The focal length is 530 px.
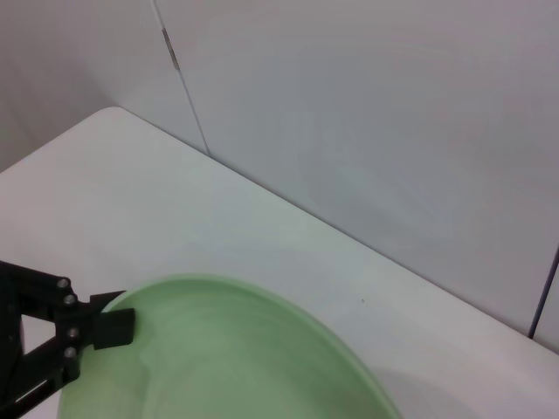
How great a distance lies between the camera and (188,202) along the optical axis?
0.596 m

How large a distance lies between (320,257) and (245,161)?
0.144 m

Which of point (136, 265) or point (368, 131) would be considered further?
point (136, 265)

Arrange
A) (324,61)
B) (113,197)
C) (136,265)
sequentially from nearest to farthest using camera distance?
(324,61) < (136,265) < (113,197)

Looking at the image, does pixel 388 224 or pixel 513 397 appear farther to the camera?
pixel 388 224

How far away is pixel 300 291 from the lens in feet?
1.607

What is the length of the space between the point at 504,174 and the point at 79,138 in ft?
1.857

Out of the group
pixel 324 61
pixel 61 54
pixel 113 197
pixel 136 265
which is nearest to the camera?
pixel 324 61

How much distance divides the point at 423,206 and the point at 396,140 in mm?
62

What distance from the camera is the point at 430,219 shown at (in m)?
0.418

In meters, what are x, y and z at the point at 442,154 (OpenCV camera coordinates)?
(0.107, -0.038, 0.361)

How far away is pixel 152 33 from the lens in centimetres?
53.9

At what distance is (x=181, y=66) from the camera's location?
542 millimetres

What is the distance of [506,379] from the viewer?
0.408 meters

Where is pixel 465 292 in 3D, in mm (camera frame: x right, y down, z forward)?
(153, 70, 452)

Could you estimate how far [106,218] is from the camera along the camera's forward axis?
0.599 m

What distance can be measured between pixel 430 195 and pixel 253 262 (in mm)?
197

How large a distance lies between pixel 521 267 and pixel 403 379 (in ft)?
0.412

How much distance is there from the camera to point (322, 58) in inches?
15.09

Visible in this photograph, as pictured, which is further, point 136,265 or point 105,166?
point 105,166

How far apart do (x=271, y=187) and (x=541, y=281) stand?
0.958 feet

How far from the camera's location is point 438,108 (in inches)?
13.28

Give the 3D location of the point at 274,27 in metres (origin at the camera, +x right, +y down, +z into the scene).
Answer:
(-0.008, -0.137, 0.398)
